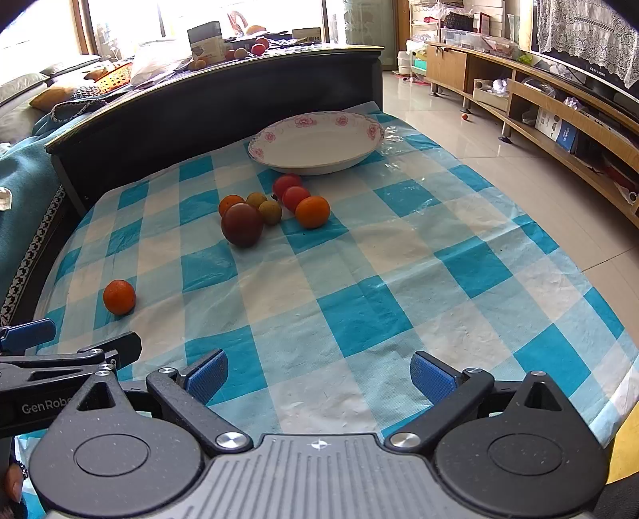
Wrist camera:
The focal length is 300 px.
Operator: How do pixel column 437, row 100 and pixel column 481, row 324 compare, which is closer to the camera?
Robot: pixel column 481, row 324
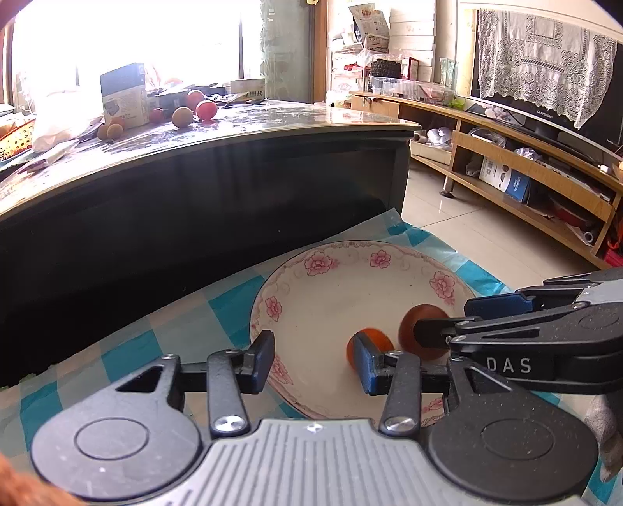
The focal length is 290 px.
Operator: How do pixel column 122, row 153 and pixel column 198, row 441 compare, which is closer to the camera?
Robot: pixel column 198, row 441
